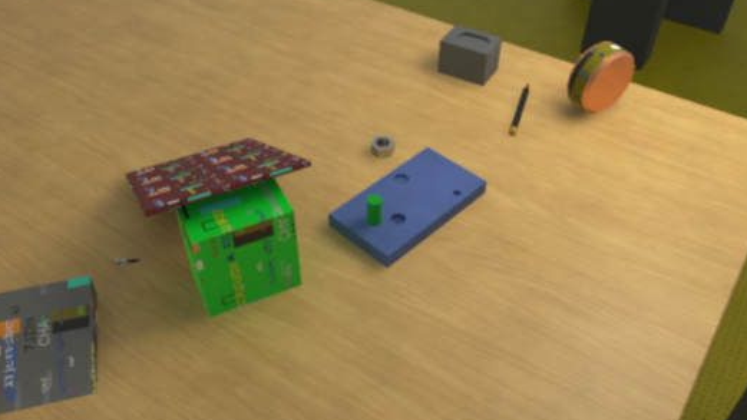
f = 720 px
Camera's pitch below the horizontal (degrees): 44
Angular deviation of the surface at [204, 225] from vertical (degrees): 90
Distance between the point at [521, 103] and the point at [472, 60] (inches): 3
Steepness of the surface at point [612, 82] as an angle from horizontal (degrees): 90
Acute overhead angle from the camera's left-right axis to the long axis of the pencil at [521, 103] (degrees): 71
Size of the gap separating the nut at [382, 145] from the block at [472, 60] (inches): 7
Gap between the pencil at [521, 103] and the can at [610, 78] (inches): 2
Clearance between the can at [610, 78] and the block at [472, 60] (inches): 4
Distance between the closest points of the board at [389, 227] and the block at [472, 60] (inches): 7
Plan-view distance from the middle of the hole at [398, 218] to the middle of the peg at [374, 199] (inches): 1
